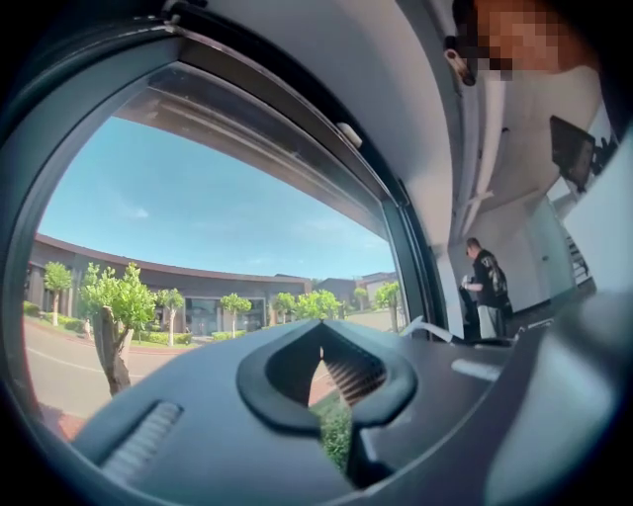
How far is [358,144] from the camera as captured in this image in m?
0.279

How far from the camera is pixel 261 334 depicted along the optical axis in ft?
0.253

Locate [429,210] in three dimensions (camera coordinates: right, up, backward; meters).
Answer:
(0.741, 0.248, -0.821)

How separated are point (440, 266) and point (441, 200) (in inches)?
77.92

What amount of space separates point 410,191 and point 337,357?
0.798 metres

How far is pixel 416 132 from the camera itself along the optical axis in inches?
13.95

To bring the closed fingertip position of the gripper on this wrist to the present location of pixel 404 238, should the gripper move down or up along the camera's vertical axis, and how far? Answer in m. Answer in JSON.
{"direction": "up", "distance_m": 0.094}

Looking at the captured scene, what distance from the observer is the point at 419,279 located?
478mm

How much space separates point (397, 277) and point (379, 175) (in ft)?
1.271

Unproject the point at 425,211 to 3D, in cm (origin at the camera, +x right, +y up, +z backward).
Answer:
(71.1, 24.0, -82.6)

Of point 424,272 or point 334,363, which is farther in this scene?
point 424,272

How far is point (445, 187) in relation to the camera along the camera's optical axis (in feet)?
1.973

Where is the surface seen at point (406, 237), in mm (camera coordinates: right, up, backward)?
(355, 44, -529)

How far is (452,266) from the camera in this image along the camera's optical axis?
192.9cm

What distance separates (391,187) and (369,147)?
16.0 cm

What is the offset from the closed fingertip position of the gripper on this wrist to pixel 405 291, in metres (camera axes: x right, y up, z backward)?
(0.333, -0.109, -0.401)

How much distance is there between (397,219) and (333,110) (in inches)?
18.92

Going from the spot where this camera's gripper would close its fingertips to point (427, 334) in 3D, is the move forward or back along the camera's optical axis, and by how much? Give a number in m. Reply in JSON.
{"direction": "forward", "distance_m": 0.312}

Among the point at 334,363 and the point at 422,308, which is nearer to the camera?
the point at 334,363

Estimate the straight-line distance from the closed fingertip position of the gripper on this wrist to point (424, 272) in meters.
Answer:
0.538

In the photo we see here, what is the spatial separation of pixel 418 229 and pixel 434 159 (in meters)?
0.299

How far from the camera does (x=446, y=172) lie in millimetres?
505

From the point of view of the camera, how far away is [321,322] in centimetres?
9.6

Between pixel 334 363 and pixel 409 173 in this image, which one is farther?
pixel 409 173

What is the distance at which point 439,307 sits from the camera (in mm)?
434
